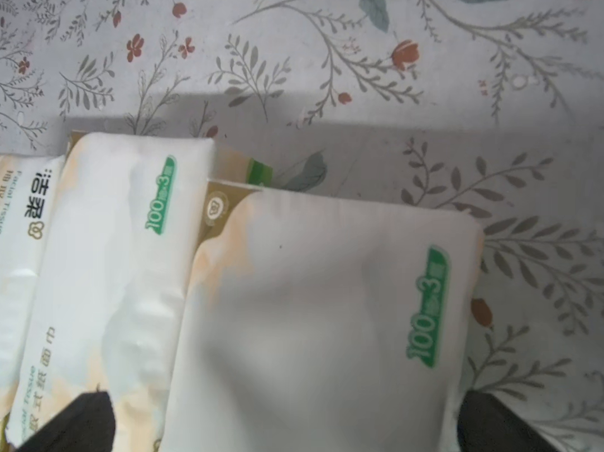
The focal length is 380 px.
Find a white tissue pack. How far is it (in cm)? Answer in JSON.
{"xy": [317, 365], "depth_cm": 10.4}
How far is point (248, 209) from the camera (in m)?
0.125
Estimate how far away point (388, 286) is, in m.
0.101
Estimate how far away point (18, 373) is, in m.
0.173
